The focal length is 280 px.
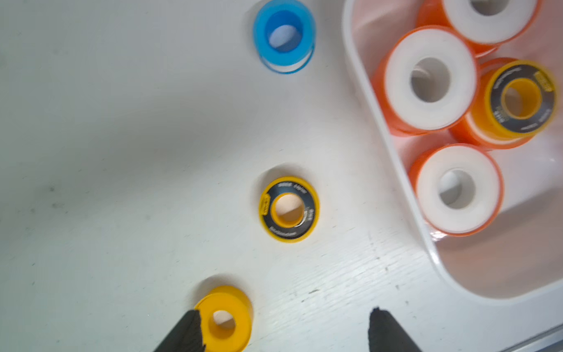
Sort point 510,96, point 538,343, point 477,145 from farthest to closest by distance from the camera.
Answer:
1. point 538,343
2. point 477,145
3. point 510,96

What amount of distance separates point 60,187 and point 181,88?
0.148 metres

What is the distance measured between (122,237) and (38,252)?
86mm

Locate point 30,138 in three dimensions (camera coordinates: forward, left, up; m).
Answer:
(0.279, 0.242, 0.034)

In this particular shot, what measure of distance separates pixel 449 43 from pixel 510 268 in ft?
0.547

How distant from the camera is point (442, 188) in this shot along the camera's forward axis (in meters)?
0.245

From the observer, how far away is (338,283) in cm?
26.0

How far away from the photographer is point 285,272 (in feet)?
0.865

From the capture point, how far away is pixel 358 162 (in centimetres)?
25.3

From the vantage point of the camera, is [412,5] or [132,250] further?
[132,250]

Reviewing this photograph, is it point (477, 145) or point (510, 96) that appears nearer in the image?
point (510, 96)

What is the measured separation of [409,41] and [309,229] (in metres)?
0.158

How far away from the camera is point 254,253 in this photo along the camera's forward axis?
26.5cm

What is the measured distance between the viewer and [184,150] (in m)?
0.267

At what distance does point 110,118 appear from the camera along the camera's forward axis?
0.272m

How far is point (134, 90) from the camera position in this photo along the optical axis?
0.881ft

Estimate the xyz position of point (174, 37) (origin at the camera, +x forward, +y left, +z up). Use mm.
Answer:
(263, 100, 123)

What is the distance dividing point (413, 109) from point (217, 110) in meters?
0.170

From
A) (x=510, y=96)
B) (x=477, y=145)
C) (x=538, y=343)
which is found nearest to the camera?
(x=510, y=96)

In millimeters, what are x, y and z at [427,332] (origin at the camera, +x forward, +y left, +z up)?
(255, -137, -137)

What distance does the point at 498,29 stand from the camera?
0.189m

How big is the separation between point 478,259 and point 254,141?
217mm
